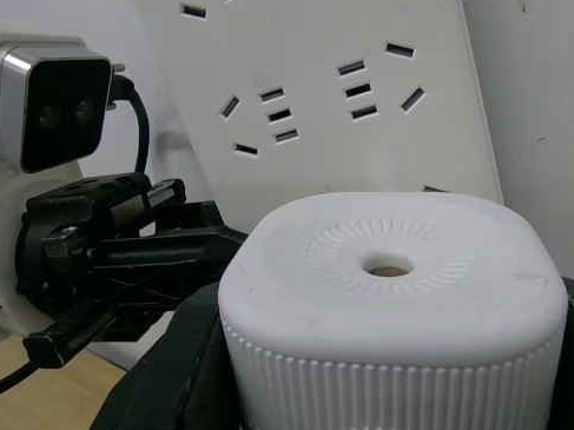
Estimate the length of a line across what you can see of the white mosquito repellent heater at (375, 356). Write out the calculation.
Real span ≈ 5.0 cm
Endpoints: (230, 356), (559, 356)
Apparent span = 559 - 230 = 329 px
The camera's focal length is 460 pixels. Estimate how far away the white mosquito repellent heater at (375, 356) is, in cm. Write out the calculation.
Depth = focal length * real span / apparent span = 460 * 5.0 / 329 = 7.0 cm
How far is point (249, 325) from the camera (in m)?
0.07
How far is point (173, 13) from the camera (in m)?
0.13
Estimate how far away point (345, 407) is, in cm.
6.4
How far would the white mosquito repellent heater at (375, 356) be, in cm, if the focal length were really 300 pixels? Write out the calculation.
Depth = focal length * real span / apparent span = 300 * 5.0 / 329 = 4.6 cm
